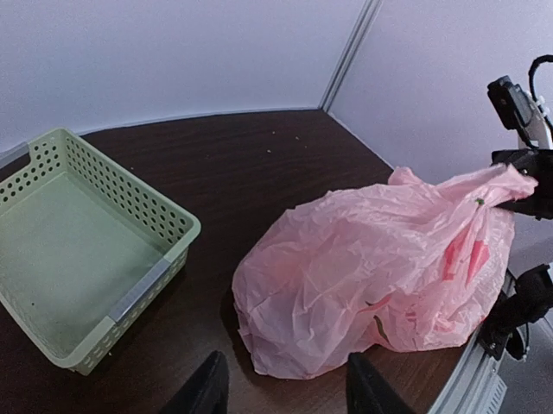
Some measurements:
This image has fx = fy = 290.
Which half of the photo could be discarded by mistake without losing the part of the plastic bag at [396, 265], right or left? left
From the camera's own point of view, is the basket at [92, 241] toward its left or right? left
